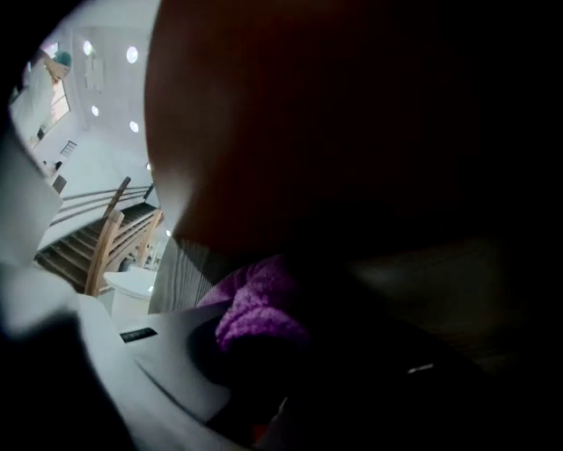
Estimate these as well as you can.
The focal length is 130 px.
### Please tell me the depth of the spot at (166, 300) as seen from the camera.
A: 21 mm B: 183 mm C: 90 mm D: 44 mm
C: 90 mm

